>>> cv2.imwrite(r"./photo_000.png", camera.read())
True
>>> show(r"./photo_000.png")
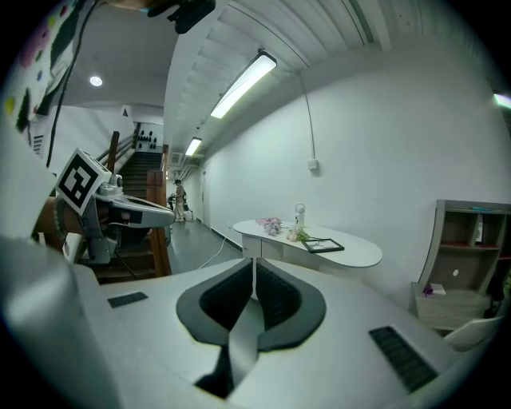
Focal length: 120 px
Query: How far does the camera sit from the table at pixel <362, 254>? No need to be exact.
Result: 46 centimetres
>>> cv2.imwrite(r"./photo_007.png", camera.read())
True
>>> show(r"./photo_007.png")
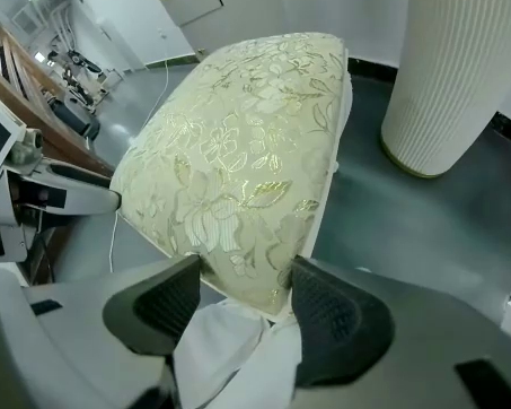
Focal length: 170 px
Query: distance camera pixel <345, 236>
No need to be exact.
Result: 47 centimetres
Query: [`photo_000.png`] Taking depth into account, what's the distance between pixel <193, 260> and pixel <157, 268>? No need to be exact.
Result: 87 centimetres
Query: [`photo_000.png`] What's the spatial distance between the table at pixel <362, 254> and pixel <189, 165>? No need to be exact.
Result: 557 centimetres
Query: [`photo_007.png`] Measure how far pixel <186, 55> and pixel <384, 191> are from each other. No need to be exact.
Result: 207 centimetres
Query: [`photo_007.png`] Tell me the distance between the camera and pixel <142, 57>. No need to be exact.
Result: 173 centimetres
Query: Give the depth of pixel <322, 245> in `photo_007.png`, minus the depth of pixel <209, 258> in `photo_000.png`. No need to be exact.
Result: -145 centimetres
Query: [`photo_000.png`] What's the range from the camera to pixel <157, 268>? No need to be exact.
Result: 100 centimetres
